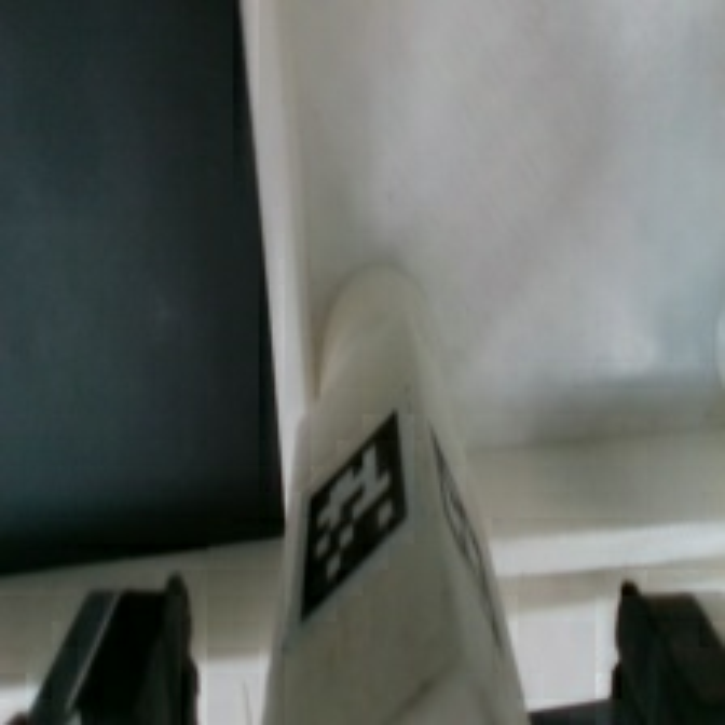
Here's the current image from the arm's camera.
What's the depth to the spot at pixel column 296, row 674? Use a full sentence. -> The spot at pixel column 296, row 674 appears at a camera distance of 7.6 cm.
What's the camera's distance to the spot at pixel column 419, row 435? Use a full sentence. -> The spot at pixel column 419, row 435 is at a depth of 9.1 cm.
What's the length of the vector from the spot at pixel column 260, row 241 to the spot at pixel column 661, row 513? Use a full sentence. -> The Euclidean distance from the spot at pixel column 260, row 241 to the spot at pixel column 661, row 513 measures 11.8 cm.
